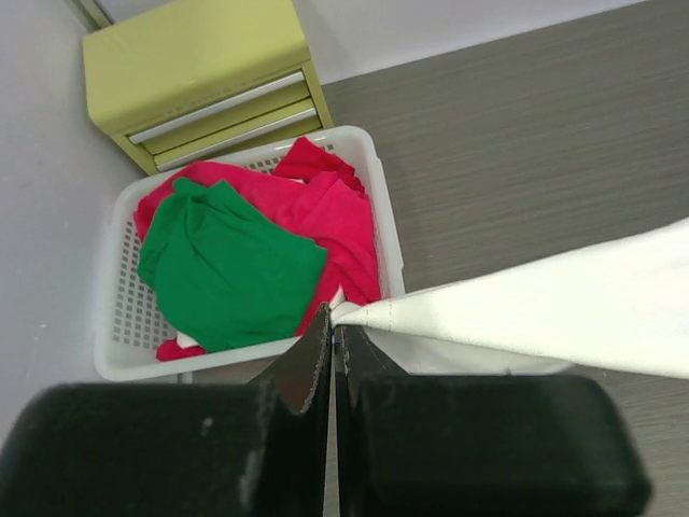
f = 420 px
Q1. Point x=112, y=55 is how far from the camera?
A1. About 52.2 centimeters.

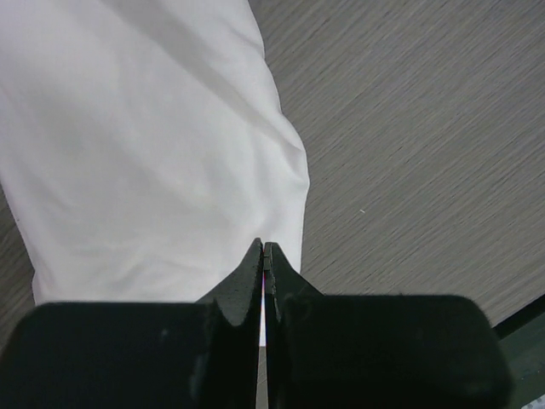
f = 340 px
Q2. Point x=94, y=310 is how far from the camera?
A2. About 3.4 centimeters.

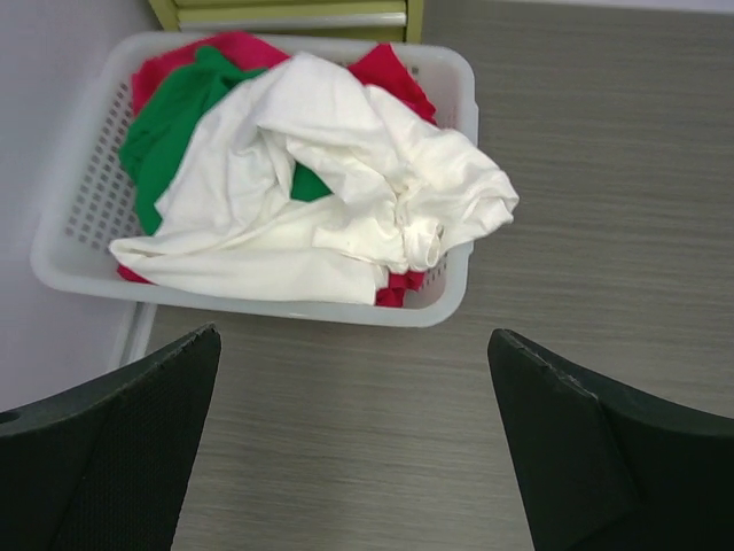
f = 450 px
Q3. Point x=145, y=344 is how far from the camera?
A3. About 43.6 centimeters.

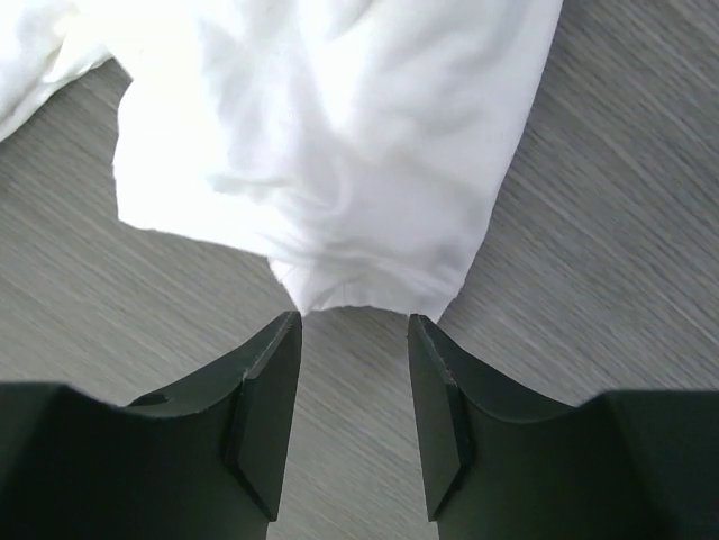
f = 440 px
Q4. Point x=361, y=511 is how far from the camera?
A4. About 20.5 centimeters.

